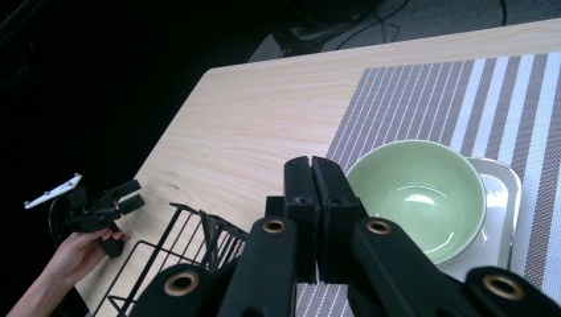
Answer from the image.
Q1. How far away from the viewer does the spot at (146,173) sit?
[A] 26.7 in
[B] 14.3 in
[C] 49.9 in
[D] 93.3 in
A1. A

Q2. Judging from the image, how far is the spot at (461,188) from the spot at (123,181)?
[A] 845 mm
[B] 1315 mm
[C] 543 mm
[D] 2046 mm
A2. B

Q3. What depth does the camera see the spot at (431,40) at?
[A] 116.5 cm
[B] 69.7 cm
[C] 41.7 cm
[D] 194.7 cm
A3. C

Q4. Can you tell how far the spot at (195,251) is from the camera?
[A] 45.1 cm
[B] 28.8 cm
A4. A

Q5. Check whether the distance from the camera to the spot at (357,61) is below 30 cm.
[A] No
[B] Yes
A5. A

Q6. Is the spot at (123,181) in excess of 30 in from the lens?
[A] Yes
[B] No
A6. A

